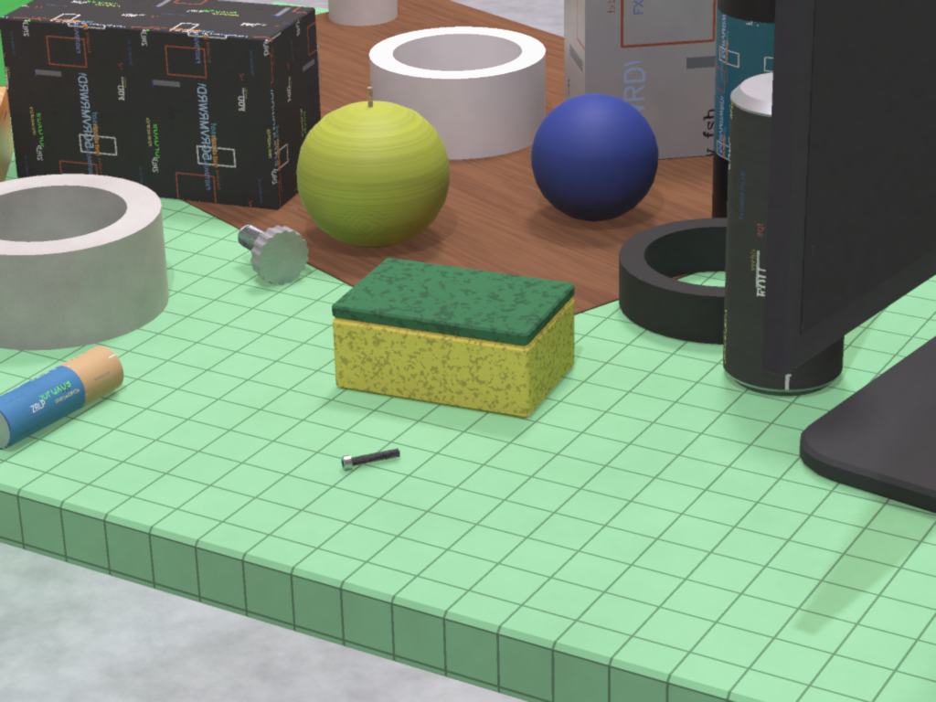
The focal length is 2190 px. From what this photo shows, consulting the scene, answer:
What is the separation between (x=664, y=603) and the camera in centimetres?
80.3

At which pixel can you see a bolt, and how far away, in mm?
(368,458), 905 mm

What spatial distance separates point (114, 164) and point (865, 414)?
1.564 feet

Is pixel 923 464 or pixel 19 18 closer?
pixel 923 464

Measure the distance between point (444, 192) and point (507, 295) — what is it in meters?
0.160

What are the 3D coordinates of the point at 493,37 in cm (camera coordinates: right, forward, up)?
(1.5, 130.2, 18.7)

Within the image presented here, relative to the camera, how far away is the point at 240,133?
116.7cm

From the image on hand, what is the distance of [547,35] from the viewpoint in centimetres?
146.9

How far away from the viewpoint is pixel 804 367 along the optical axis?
0.949m

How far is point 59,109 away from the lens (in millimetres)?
1199

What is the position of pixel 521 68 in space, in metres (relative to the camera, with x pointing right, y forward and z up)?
(0.030, 1.242, 0.161)

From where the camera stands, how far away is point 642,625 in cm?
78.9

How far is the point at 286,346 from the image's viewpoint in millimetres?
1019

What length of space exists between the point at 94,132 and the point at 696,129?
1.102 ft

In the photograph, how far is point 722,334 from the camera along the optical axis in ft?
3.299

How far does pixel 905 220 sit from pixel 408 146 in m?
0.402

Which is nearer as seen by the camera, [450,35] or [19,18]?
[19,18]

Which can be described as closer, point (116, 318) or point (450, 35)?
point (116, 318)
